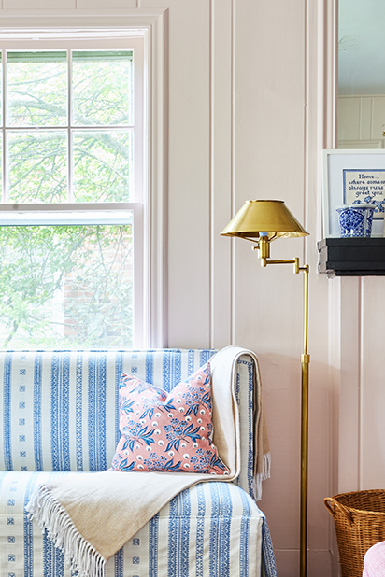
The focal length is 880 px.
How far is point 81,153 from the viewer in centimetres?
397

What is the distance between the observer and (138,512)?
2.89m

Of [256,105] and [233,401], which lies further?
[256,105]

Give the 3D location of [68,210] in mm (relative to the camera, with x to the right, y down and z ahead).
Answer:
(-552, -344, 3929)

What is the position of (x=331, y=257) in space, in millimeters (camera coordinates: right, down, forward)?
(552, -120, 3591)

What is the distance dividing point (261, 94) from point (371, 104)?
0.46 meters

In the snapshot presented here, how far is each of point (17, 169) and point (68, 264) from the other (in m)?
0.48

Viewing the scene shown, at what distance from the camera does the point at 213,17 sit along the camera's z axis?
155 inches

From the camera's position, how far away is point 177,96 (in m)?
3.90

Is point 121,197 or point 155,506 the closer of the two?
point 155,506

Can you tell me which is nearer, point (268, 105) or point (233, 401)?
point (233, 401)

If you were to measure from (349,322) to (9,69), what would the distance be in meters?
1.86

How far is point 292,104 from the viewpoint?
154 inches

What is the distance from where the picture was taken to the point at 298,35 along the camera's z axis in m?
3.94

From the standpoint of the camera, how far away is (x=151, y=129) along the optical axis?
12.7 ft

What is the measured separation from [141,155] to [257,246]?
74cm

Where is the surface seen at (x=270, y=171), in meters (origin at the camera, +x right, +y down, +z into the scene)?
(0.33, -0.50, 3.88)

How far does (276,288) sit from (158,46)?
3.79 ft

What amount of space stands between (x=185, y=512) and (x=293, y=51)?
81.7 inches

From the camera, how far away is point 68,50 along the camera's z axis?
3975mm

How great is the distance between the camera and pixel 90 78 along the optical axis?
3992 millimetres
